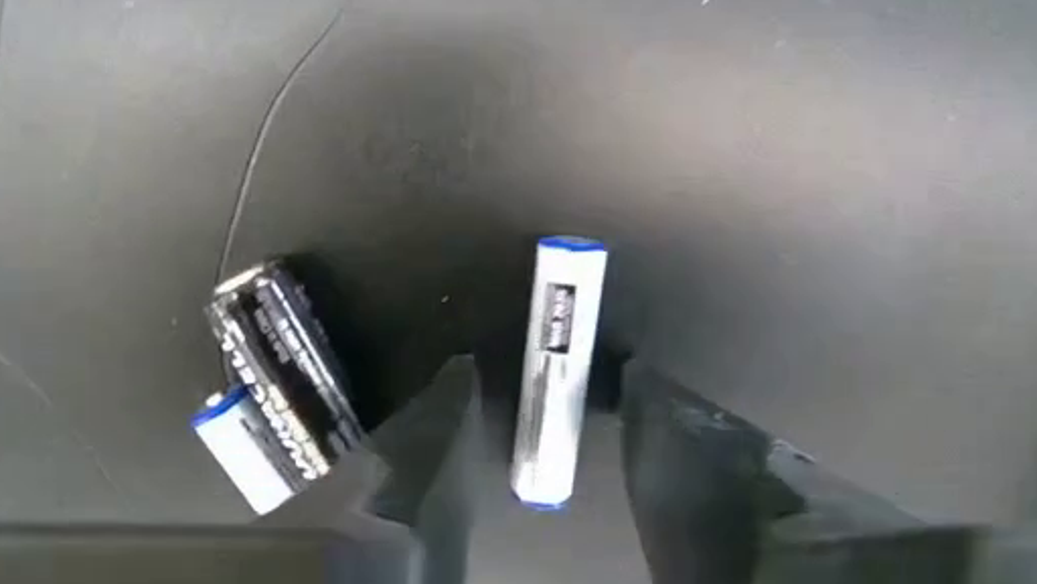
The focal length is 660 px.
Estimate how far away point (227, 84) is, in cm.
9.3
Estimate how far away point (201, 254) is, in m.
0.099
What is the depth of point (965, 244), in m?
0.107
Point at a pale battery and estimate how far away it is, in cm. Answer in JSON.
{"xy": [549, 372], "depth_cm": 10.1}
